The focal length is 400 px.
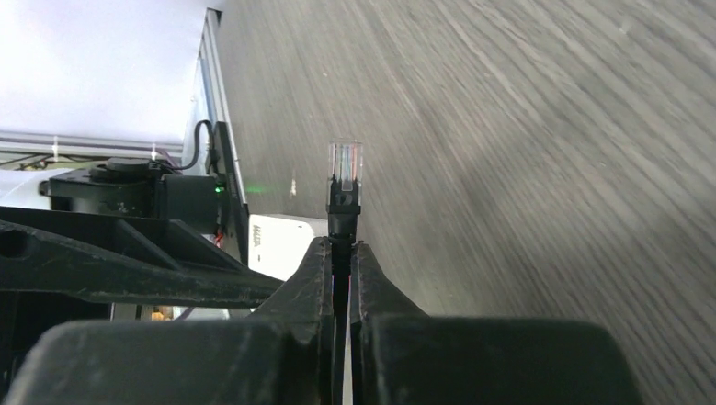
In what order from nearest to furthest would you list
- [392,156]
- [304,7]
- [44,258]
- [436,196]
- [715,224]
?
[715,224] → [44,258] → [436,196] → [392,156] → [304,7]

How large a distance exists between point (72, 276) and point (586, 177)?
0.474 ft

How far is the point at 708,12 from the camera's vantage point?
84 millimetres

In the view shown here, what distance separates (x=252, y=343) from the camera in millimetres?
33

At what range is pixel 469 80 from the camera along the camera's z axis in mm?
140

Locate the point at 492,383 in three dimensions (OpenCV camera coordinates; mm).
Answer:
(11, 14, 31)

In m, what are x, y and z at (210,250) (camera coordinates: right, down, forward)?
(-0.059, 0.019, 0.157)

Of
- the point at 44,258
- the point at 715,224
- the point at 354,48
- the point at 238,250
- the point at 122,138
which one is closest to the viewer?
the point at 715,224

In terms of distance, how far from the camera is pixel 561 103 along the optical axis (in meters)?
0.11

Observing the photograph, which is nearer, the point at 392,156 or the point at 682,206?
the point at 682,206

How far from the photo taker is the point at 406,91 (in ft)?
0.56

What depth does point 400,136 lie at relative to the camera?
0.573 feet

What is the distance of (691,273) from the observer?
8.6 cm

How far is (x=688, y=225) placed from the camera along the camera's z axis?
0.09 meters

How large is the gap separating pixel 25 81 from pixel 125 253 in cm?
59.0

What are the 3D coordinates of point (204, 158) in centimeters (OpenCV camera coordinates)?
(-19.6, -5.6, 50.5)

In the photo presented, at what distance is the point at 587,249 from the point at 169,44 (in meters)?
0.63

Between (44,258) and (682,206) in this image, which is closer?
(682,206)

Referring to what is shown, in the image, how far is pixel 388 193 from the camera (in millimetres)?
183

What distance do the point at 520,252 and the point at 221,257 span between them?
0.356 feet

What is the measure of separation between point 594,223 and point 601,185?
10 mm

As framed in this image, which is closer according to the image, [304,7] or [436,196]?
[436,196]

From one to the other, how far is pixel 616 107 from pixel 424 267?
0.09 m
